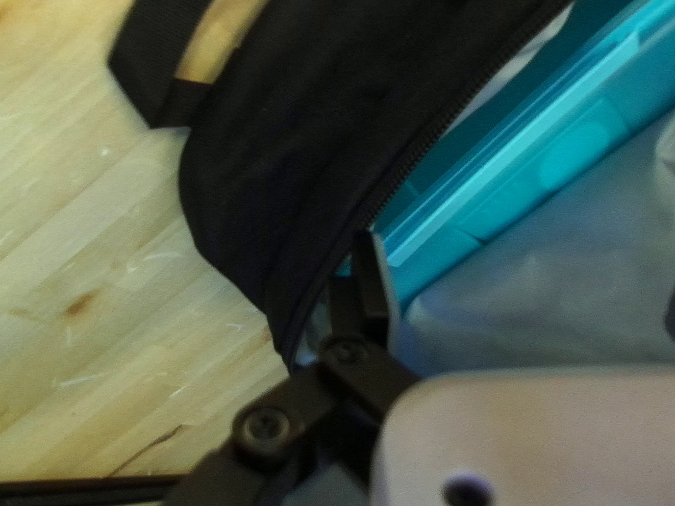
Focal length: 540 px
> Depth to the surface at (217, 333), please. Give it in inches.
16.4 in.
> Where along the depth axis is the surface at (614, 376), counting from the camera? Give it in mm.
81 mm.
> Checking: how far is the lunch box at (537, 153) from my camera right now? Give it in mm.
239 mm.
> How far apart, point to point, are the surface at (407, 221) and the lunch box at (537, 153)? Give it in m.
0.065 m.
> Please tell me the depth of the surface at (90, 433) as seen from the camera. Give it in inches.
17.0 in.
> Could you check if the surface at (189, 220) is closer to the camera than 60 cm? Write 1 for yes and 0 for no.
1
